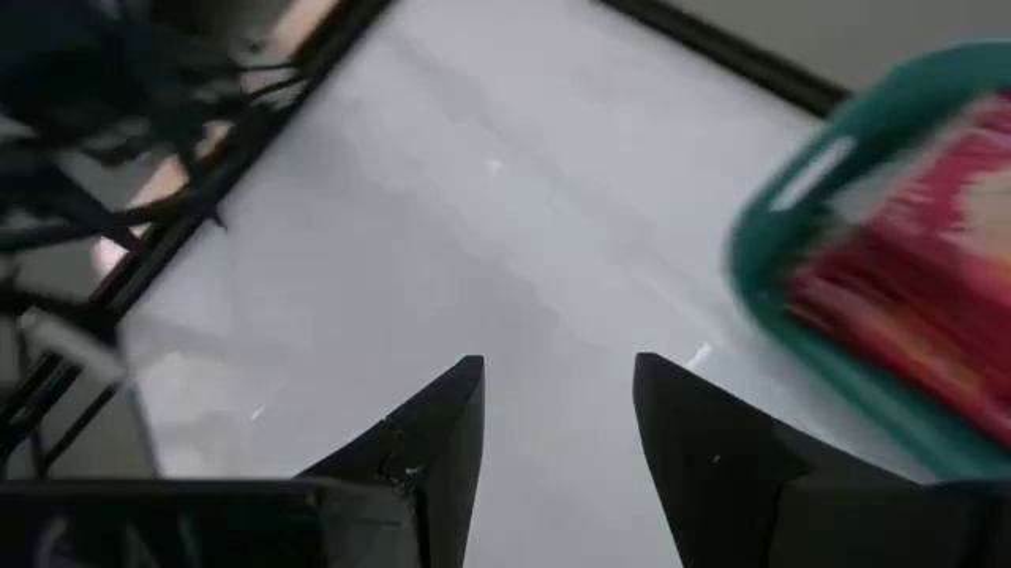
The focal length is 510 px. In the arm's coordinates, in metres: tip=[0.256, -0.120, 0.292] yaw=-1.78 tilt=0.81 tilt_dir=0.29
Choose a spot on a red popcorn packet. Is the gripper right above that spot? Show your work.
Red popcorn packet: pixel (901, 286)
Where the gripper would land: (709, 434)
Error right in the image ≈ 0.115 m
Error up in the image ≈ 0.073 m
Image right, in the arm's axes = (cos(yaw), sin(yaw)) = (cos(-1.78), sin(-1.78)) = (-0.208, -0.978)
Image up, in the arm's axes = (-sin(yaw), cos(yaw)) = (0.978, -0.208)
Move = error right * image right + error up * image up = 0.115 * (-0.208, -0.978) + 0.073 * (0.978, -0.208) = (0.047, -0.128) m
Target = tip + move = (0.256, -0.120) + (0.047, -0.128) = (0.303, -0.248) m
Length of the move = sqrt(0.047^2 + (-0.128)^2) = 0.136 m
Lined up (within 0.02 m)? 0.136 >= 0.02, so no
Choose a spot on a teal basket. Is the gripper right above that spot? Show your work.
Teal basket: pixel (886, 119)
Where the gripper would land: (709, 434)
Error right in the image ≈ 0.125 m
Error up in the image ≈ 0.167 m
Image right, in the arm's axes = (cos(yaw), sin(yaw)) = (cos(-1.78), sin(-1.78)) = (-0.208, -0.978)
Image up, in the arm's axes = (-sin(yaw), cos(yaw)) = (0.978, -0.208)
Move = error right * image right + error up * image up = 0.125 * (-0.208, -0.978) + 0.167 * (0.978, -0.208) = (0.137, -0.157) m
Target = tip + move = (0.256, -0.120) + (0.137, -0.157) = (0.393, -0.277) m
Length of the move = sqrt(0.137^2 + (-0.157)^2) = 0.208 m
Lined up (within 0.02 m)? 0.208 >= 0.02, so no
